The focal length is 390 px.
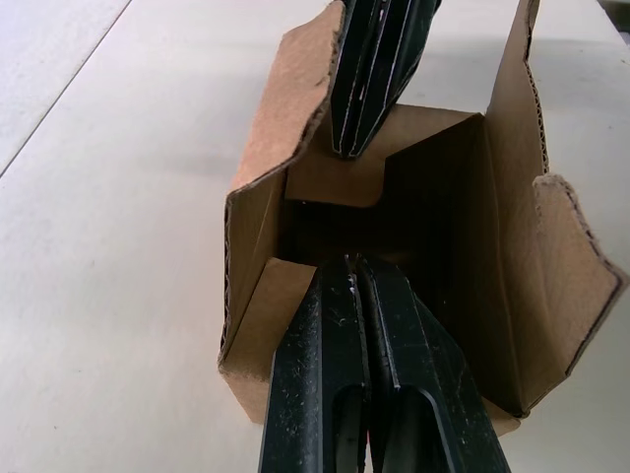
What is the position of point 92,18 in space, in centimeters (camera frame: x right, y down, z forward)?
(-15.7, -15.2, 27.0)

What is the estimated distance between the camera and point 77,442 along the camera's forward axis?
123 mm

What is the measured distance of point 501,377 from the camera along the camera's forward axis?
0.277 feet

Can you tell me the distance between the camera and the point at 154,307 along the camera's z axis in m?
0.15

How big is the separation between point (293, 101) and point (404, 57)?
0.217 feet

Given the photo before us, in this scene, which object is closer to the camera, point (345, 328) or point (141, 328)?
point (345, 328)

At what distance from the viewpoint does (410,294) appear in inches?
2.88

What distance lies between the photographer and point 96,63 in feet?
0.80

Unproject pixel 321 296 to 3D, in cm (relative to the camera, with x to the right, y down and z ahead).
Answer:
(0.1, 1.1, 7.2)

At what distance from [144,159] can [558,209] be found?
0.19 meters

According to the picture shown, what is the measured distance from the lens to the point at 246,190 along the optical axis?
0.06 meters

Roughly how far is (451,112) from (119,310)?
141mm

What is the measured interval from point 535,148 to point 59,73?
0.885 ft

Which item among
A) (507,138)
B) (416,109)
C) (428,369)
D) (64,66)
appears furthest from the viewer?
(64,66)

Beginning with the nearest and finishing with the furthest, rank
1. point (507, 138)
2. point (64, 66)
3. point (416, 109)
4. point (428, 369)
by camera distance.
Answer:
1. point (428, 369)
2. point (507, 138)
3. point (416, 109)
4. point (64, 66)

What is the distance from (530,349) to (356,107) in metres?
0.08

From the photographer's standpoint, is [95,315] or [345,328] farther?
[95,315]

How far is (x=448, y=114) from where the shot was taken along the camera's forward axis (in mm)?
123

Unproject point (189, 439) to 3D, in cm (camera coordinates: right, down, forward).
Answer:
(-4.0, 6.5, 12.3)

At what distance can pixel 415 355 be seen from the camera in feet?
0.20

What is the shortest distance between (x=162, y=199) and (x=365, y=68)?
0.12m

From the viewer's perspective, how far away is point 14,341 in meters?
0.14

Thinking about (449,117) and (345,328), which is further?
(449,117)
